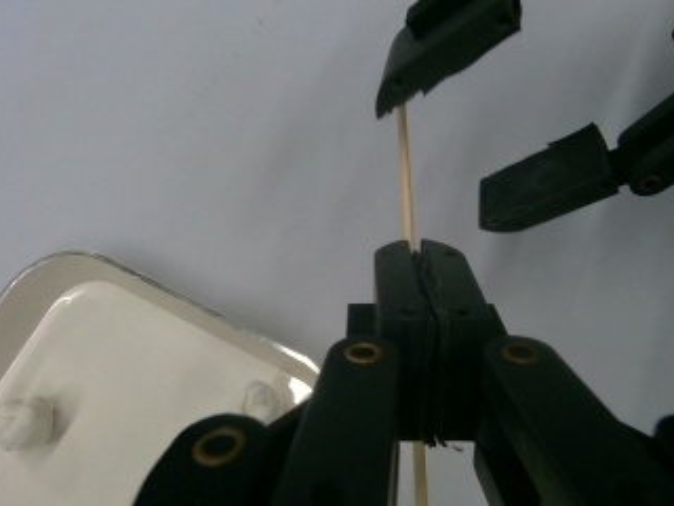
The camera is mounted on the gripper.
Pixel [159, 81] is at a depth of 0.237 metres.
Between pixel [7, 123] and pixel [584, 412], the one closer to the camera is pixel [584, 412].
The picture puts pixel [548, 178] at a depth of 0.132 metres.
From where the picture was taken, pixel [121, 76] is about 0.241 metres away.
